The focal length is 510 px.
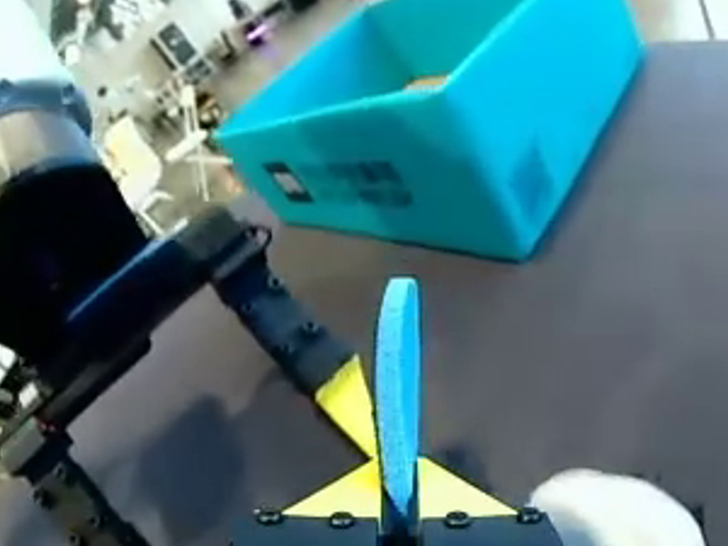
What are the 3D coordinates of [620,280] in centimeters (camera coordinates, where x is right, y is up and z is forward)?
(16.0, -0.5, 29.2)

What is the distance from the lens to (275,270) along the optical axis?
557 millimetres

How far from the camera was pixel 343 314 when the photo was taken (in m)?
0.432

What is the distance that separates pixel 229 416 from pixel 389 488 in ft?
1.190

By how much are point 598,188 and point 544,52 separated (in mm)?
111

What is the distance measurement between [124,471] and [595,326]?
1.504 feet

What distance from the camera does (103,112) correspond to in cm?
585.3

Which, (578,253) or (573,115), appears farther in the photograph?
(573,115)

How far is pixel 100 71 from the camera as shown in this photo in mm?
5832

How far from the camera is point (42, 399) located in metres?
0.157

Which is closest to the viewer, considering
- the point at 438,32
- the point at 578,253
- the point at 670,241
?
the point at 670,241

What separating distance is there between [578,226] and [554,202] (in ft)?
0.095

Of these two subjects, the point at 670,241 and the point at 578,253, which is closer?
the point at 670,241

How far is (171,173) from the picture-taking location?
180.64 inches

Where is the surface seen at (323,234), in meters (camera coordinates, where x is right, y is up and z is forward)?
(-0.043, 0.042, 0.552)

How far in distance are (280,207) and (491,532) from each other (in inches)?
21.10

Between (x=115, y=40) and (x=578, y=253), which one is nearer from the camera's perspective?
(x=578, y=253)

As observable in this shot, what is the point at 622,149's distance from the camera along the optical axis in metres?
0.371

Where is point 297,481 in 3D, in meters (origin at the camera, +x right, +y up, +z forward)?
(-0.047, -0.143, 0.329)

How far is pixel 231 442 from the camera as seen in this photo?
0.396m

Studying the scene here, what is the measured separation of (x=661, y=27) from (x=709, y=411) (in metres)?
2.535

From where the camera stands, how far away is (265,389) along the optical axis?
0.419m

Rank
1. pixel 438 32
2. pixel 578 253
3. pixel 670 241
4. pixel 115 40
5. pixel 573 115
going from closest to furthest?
1. pixel 670 241
2. pixel 578 253
3. pixel 573 115
4. pixel 438 32
5. pixel 115 40
